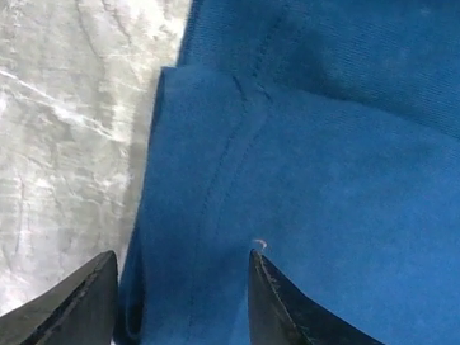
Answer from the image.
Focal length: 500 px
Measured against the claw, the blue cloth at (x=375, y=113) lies right.
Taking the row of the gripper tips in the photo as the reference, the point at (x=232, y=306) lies below it.
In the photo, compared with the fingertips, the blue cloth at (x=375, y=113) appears higher.
